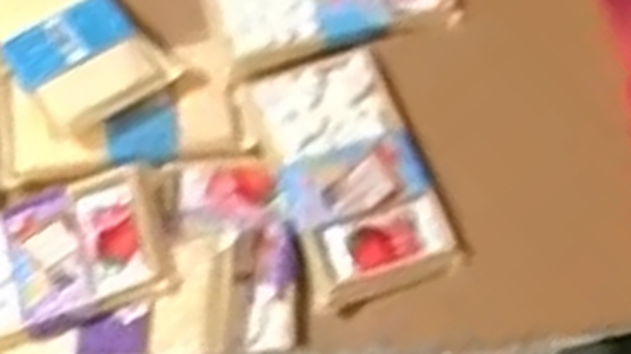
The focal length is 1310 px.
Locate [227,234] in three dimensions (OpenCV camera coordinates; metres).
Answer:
(-0.045, 0.029, 0.666)

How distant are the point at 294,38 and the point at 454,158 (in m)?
0.109

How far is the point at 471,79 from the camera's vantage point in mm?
705

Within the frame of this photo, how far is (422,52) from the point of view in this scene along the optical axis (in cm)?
71.7

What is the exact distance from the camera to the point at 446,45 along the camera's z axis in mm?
716

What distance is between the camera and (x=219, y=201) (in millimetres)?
687

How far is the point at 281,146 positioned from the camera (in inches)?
27.10

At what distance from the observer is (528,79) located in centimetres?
69.5

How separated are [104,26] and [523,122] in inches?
9.20

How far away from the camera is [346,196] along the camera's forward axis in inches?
26.30

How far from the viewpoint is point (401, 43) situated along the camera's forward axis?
0.720 metres

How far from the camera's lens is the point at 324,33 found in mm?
719

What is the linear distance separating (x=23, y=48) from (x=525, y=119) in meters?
0.273

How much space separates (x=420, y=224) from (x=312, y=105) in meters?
0.087

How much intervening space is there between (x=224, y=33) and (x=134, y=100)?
0.061 meters

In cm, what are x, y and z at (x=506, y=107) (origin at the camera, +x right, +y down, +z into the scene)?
(9.9, -3.6, 69.4)

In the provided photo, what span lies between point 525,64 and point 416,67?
0.058 m

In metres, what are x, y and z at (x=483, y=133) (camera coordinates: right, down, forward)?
(0.088, -0.023, 0.693)
